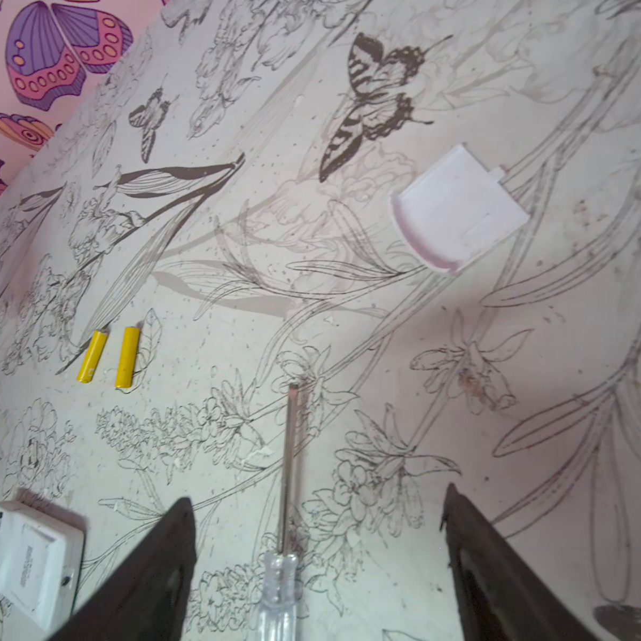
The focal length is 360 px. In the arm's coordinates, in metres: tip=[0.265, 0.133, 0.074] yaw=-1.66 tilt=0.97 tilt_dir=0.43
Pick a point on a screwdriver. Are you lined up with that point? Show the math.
Screwdriver: pixel (275, 612)
Where the gripper would land if lowered vertically: (410, 492)
Offset right in the picture ≈ -0.063 m
Offset up in the picture ≈ -0.048 m
Picture right, in the arm's axes = (cos(yaw), sin(yaw)) = (cos(-1.66), sin(-1.66)) = (-0.089, -0.996)
Picture up, in the arm's axes = (-sin(yaw), cos(yaw)) = (0.996, -0.089)
Move = offset right × picture right + offset up × picture up = -0.063 × (-0.089, -0.996) + (-0.048) × (0.996, -0.089) = (-0.042, 0.067) m
New position = tip + move = (0.265, 0.133) + (-0.042, 0.067) = (0.223, 0.200) m
Distance to move = √((-0.042)² + 0.067²) = 0.079 m
Lined up (within 0.02 m)? 0.079 ≥ 0.02, so no
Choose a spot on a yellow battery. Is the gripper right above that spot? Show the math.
Yellow battery: pixel (130, 345)
Where the gripper would land if lowered vertically: (410, 492)
Offset right in the picture ≈ -0.208 m
Offset up in the picture ≈ 0.085 m
Picture right, in the arm's axes = (cos(yaw), sin(yaw)) = (cos(-1.66), sin(-1.66)) = (-0.089, -0.996)
Picture up, in the arm's axes = (-sin(yaw), cos(yaw)) = (0.996, -0.089)
Move = offset right × picture right + offset up × picture up = -0.208 × (-0.089, -0.996) + 0.085 × (0.996, -0.089) = (0.103, 0.200) m
New position = tip + move = (0.265, 0.133) + (0.103, 0.200) = (0.368, 0.333) m
Distance to move = √(0.103² + 0.200²) = 0.225 m
Lined up (within 0.02 m)? 0.225 ≥ 0.02, so no
